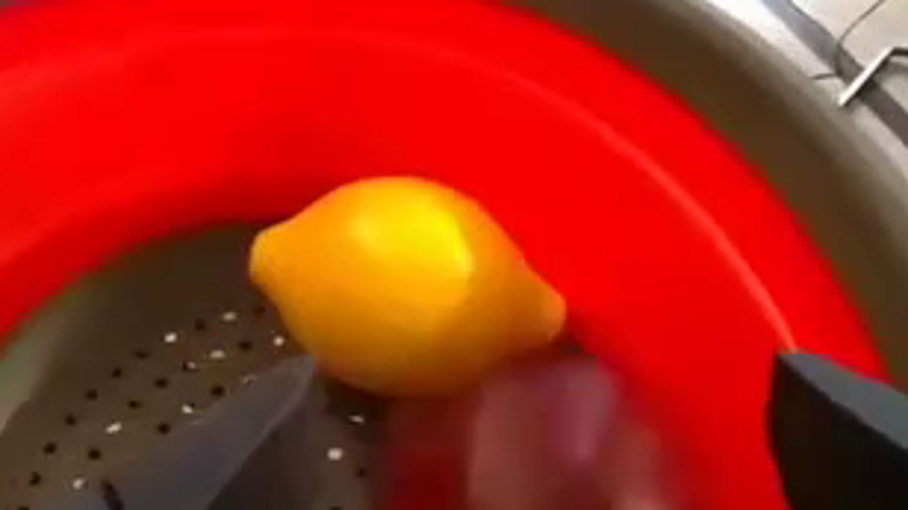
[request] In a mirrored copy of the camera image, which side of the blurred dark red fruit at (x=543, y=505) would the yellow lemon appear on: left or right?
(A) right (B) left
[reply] (A) right
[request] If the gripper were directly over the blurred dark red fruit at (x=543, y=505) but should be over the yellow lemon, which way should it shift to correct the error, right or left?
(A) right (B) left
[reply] (B) left
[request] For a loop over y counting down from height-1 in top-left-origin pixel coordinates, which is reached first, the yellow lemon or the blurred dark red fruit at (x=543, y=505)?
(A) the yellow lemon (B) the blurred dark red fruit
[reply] (B) the blurred dark red fruit
